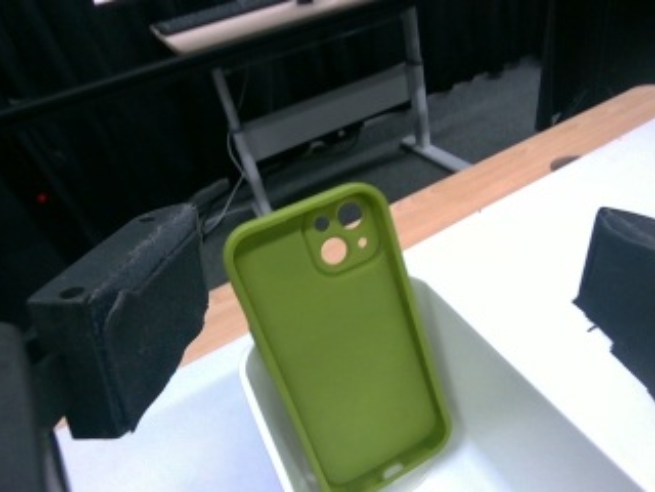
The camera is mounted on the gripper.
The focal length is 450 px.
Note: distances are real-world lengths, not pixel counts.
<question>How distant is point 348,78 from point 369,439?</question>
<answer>2100 millimeters</answer>
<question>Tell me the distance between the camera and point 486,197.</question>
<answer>457 millimeters</answer>
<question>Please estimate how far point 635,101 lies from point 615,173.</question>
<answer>227 millimeters</answer>
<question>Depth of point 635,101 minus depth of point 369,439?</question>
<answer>330 millimeters</answer>
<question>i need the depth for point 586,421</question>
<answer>234 millimeters</answer>
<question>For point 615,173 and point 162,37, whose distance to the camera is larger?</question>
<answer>point 162,37</answer>
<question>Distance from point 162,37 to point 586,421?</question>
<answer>1308 millimeters</answer>
